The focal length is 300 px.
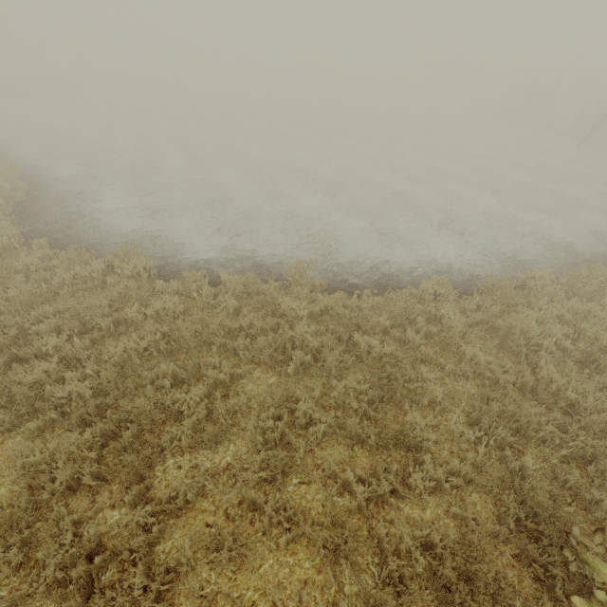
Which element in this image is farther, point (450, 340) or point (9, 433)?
point (450, 340)

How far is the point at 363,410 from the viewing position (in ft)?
14.6

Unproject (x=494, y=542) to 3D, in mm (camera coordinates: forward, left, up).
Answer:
(3328, -2096, -2616)

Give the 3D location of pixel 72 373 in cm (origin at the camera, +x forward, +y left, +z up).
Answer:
(466, 355, -107)

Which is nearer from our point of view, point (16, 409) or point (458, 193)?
point (16, 409)

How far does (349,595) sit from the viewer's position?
9.98ft

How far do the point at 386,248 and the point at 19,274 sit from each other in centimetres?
907

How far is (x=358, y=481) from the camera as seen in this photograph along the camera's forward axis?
3865mm

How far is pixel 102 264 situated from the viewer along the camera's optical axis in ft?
22.6

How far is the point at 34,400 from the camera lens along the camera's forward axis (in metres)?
4.38

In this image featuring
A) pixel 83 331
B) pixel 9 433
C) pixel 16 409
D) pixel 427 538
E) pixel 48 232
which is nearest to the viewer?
pixel 427 538

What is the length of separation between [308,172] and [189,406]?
44.1 feet

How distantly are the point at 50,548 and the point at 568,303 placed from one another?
355 inches

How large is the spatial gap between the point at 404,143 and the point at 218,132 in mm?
13457

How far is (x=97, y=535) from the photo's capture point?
123 inches

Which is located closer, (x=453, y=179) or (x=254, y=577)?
(x=254, y=577)

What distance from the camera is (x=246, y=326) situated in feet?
18.6

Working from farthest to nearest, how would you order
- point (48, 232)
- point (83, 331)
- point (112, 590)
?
point (48, 232) > point (83, 331) > point (112, 590)

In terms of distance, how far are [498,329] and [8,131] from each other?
29.0 meters

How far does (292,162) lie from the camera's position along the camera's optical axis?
16.4m
